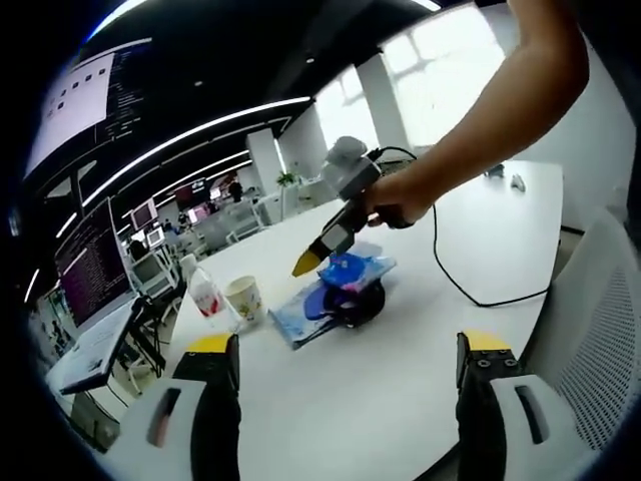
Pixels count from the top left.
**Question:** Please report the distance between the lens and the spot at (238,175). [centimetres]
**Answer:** approx. 547 centimetres

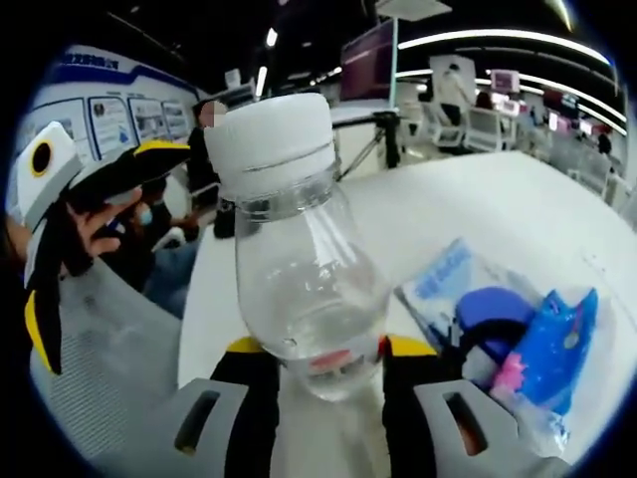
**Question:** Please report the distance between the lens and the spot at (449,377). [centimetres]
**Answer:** approx. 6 centimetres

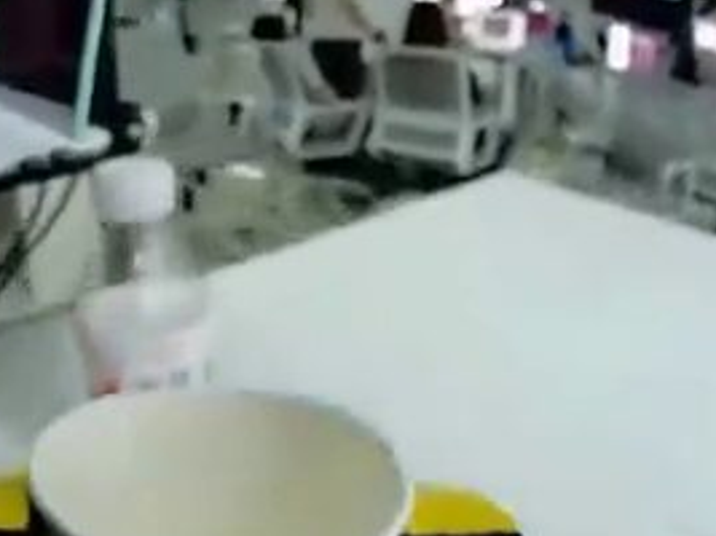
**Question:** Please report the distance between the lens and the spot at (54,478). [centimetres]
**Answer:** approx. 8 centimetres

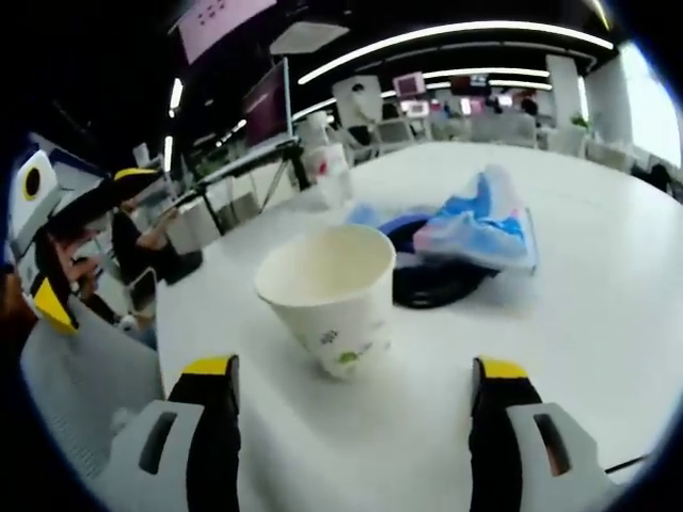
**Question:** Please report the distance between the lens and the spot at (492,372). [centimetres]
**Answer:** approx. 8 centimetres

